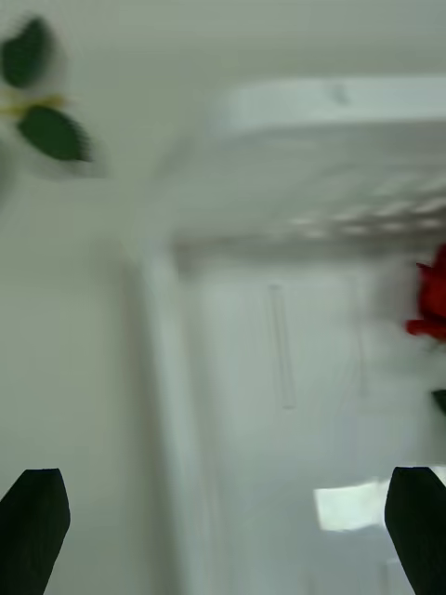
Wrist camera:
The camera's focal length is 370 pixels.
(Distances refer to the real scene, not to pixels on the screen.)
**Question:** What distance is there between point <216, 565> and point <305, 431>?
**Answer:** Around 92 millimeters.

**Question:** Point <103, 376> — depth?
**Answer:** Looks like 213 millimeters.

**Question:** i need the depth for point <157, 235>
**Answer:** 217 millimeters.

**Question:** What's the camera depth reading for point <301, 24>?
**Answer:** 229 millimeters from the camera.

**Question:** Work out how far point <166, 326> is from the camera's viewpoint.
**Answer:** About 208 millimeters from the camera.

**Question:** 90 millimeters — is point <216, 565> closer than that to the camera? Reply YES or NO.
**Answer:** NO.

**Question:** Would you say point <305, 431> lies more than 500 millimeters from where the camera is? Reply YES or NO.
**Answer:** NO.

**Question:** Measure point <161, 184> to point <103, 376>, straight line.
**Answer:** roughly 118 millimeters

